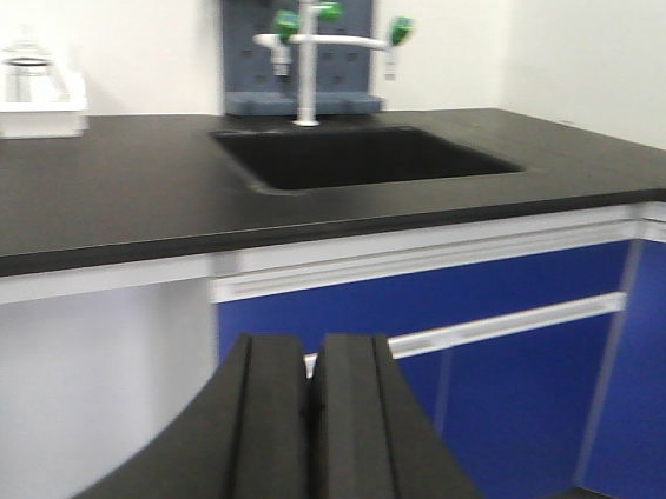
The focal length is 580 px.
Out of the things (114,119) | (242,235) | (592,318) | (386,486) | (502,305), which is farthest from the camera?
(114,119)

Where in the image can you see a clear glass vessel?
(33,70)

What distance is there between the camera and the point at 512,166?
1123 millimetres

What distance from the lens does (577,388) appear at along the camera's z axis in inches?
43.82

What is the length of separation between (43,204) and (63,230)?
0.339 ft

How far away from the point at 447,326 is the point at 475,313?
54 mm

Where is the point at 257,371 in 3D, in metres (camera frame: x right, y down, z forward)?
(-0.014, 0.022, 0.106)

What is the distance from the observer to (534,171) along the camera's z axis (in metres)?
1.086

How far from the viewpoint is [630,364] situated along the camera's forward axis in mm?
1134

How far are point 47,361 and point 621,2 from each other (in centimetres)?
139.5

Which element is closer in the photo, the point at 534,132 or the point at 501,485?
the point at 501,485

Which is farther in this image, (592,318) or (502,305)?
(592,318)

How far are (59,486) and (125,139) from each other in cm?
61.4

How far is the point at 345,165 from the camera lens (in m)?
1.317

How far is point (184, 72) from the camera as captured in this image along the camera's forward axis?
1327 mm

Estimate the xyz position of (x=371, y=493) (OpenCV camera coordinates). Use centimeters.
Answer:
(0.5, 3.1, 7.7)

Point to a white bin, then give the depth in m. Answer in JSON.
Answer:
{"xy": [40, 118], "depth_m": 1.042}

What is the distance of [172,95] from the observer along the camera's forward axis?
1.336m

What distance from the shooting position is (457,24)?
160.1 cm
